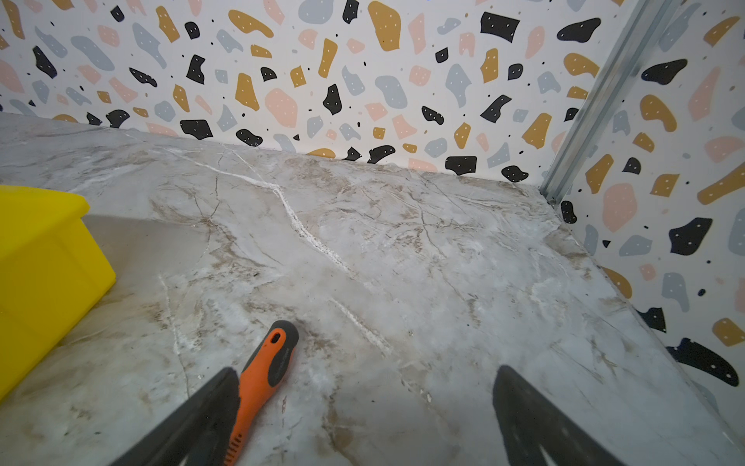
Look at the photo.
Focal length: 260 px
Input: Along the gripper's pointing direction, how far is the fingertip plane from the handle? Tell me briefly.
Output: 5.2 centimeters.
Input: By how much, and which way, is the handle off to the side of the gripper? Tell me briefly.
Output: Approximately 6.1 centimeters left.
